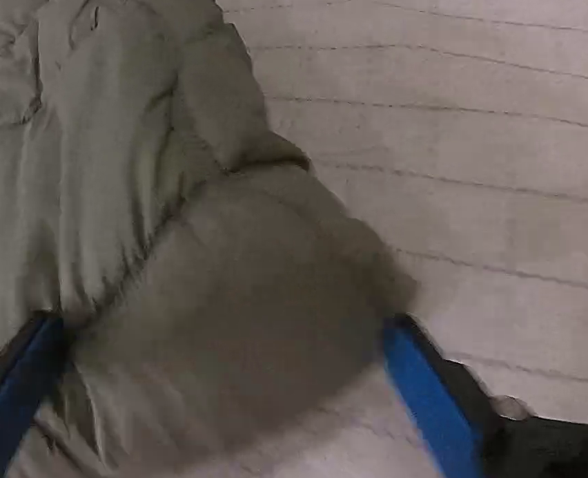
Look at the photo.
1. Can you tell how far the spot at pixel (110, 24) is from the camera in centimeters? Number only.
13
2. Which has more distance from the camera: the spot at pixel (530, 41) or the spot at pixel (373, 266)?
spot at pixel (530, 41)
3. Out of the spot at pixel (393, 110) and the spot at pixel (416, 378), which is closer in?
spot at pixel (416, 378)
